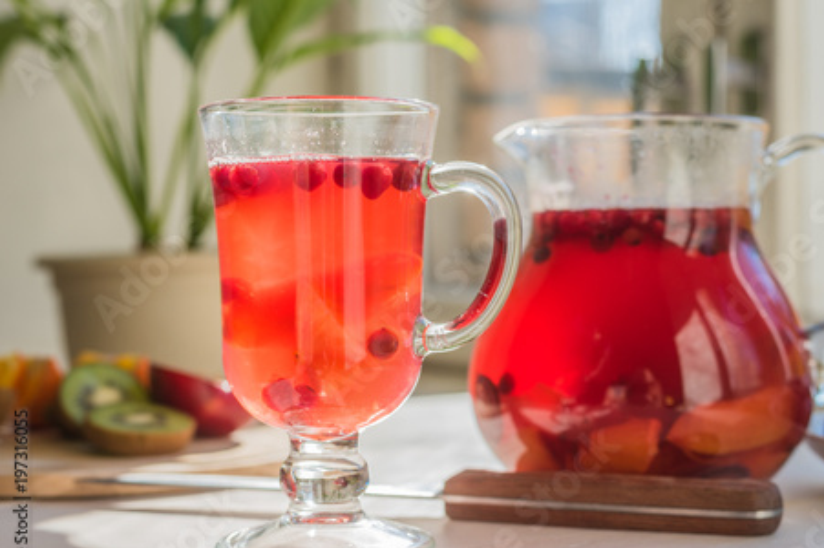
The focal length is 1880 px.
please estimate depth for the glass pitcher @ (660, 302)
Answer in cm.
About 64.8 centimetres.

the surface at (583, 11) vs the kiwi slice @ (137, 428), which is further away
The surface at (583, 11).

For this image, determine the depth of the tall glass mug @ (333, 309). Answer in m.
About 0.596 metres.

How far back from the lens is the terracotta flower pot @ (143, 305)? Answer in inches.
About 48.1 inches.

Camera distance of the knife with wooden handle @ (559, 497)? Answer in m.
About 0.624 metres.

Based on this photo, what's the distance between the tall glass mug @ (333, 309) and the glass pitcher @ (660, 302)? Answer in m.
About 0.121 metres.

